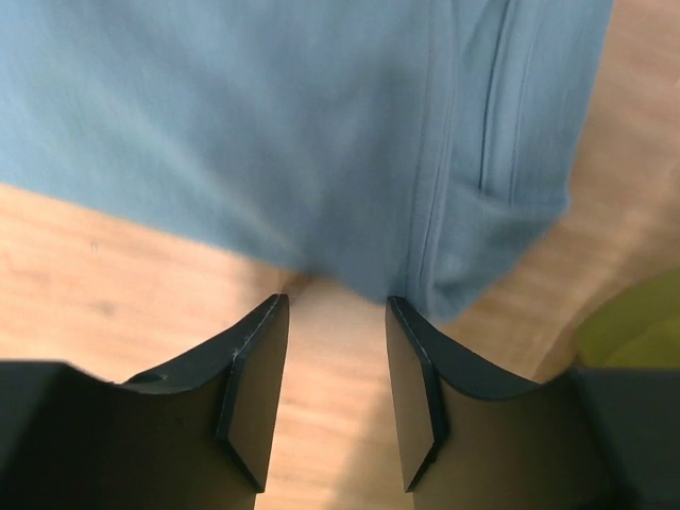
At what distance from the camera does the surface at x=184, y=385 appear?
0.068 m
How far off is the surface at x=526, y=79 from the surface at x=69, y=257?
0.158 m
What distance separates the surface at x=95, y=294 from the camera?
0.149 m
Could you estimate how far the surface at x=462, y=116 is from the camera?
0.126 m
